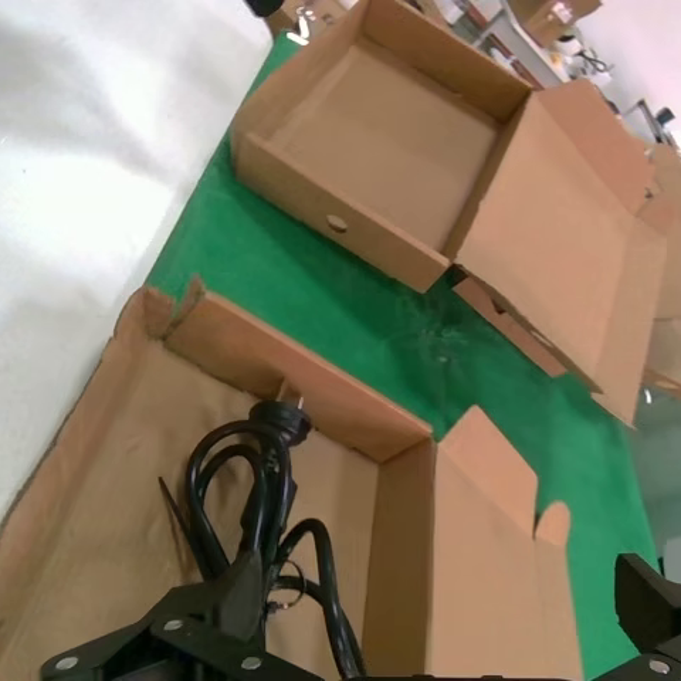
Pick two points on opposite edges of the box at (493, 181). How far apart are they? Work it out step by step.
True size ≈ 41.7 cm
Opposite edges: (289, 61), (658, 279)
Size in pixels = √((658 - 289)² + (279 - 61)²) = 429 px
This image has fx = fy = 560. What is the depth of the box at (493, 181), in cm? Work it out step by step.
Distance from the camera = focal length · true size / size in pixels = 560 · 41.7 / 429 = 54.4 cm
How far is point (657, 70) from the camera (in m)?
3.96
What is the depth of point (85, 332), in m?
0.30
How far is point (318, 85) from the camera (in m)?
0.51
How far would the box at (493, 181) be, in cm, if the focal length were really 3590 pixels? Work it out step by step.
Distance from the camera = focal length · true size / size in pixels = 3590 · 41.7 / 429 = 349.0 cm
